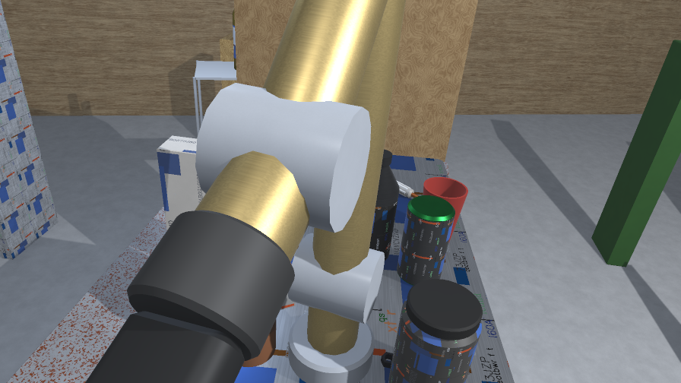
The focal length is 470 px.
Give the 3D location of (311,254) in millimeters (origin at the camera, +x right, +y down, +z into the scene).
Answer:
(-30, 64, 486)

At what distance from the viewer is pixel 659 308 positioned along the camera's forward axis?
2.129 metres

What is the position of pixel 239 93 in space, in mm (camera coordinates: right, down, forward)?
(-59, -57, 277)

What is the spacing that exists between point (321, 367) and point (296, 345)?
0.135ft

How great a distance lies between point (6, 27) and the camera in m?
1.879

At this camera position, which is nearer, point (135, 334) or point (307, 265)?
point (135, 334)

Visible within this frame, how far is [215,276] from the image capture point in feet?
0.683

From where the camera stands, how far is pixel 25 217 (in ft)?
6.943

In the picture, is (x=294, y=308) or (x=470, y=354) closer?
(x=470, y=354)

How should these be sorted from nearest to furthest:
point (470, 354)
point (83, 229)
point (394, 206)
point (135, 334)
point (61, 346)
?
point (135, 334) → point (470, 354) → point (61, 346) → point (394, 206) → point (83, 229)

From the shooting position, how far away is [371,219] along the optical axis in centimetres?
46.2

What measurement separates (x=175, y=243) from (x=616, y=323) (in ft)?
7.425

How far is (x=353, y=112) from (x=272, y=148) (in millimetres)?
49

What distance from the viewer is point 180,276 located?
8.10 inches

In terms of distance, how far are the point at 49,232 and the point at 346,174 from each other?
244.8cm

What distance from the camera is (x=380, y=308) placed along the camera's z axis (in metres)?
0.647

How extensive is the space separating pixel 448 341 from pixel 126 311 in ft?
1.346

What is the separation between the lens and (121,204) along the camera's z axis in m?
2.530

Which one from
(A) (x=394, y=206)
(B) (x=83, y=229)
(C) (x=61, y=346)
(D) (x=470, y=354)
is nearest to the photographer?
(D) (x=470, y=354)

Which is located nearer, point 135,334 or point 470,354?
point 135,334

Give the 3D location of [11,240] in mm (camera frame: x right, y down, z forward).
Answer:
(-1426, 213, 2053)

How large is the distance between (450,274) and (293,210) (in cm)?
52.3

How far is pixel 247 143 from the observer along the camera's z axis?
0.856 feet
